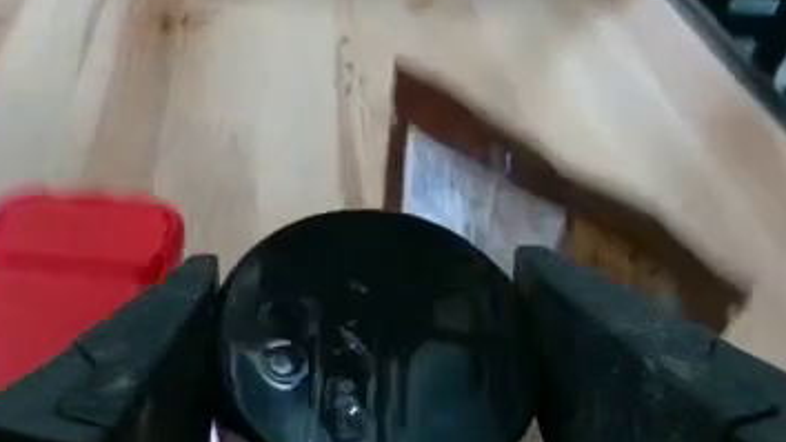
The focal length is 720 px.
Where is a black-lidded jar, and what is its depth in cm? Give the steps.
Position in the image: (371, 325)
Opposite edges: (224, 378), (532, 382)
Span in pixels = √((532 - 224)² + (382 - 378)²) = 308 px
True span ≈ 3.7 cm
Depth = focal length × true span / span in pixels = 720 × 3.7 / 308 = 8.6 cm
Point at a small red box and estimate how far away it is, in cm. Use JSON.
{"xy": [72, 252], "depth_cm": 15.8}
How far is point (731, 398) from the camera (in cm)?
6.1
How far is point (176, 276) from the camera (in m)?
0.10
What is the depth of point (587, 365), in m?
0.08
